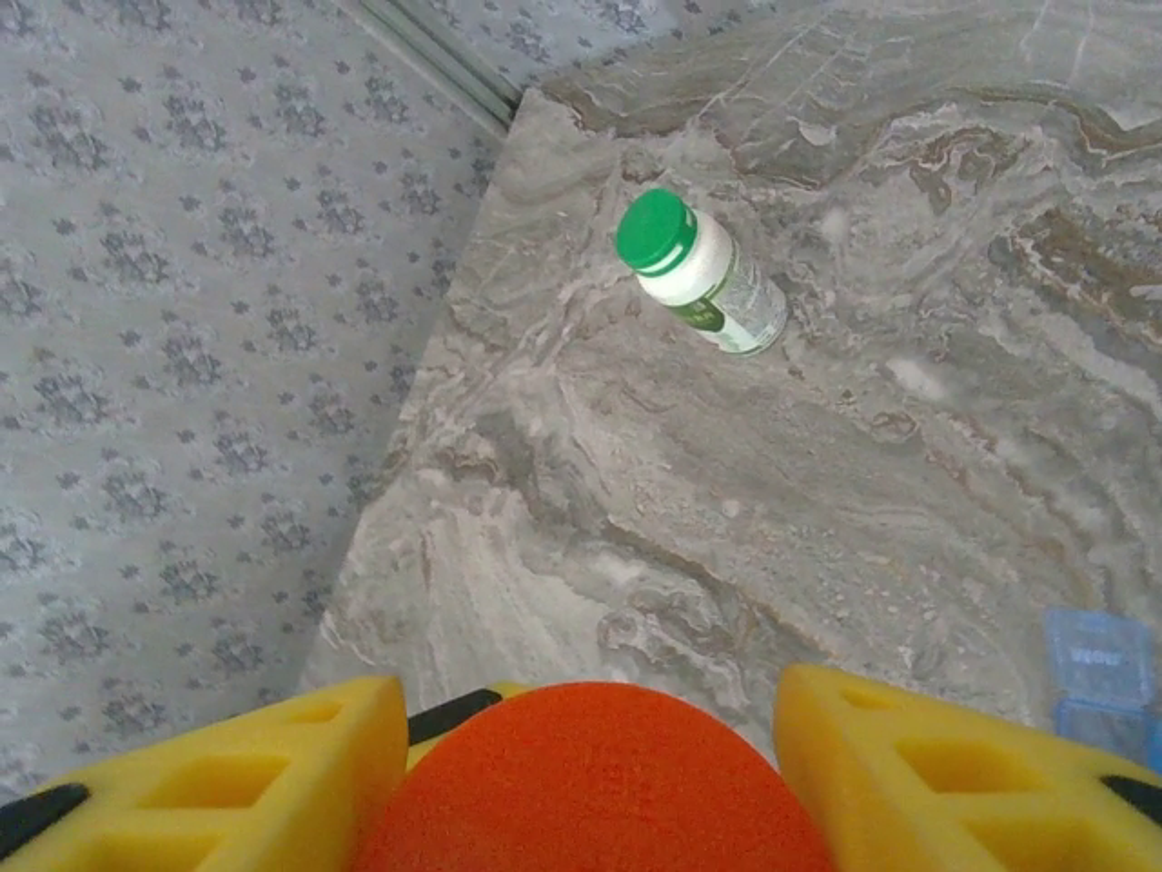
> I need the width of the cap near (659, 226). A rough figure will do.
38 millimetres.
> Hey, how wide's the bottle? A rough figure will do.
47 millimetres.
> Work out how far the bottle is from the camera's viewpoint. A rough figure will do.
343 millimetres.
